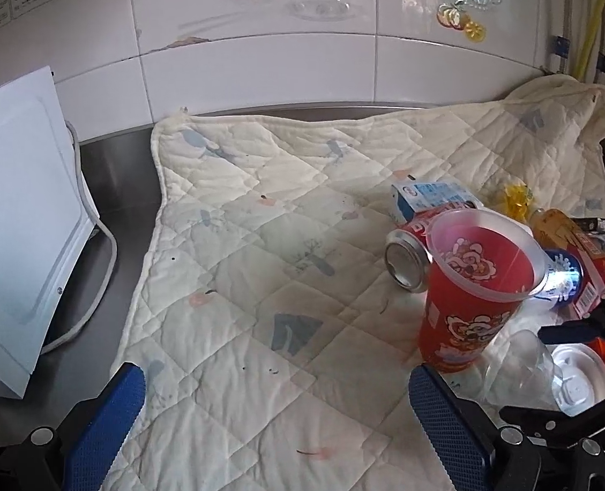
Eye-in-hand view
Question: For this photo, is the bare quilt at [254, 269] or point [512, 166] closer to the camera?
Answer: bare quilt at [254, 269]

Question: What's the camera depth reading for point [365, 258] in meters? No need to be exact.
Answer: 0.35

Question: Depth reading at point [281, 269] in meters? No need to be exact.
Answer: 0.34

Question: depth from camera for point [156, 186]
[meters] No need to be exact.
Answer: 0.46

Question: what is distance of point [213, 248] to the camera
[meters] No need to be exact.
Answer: 0.37

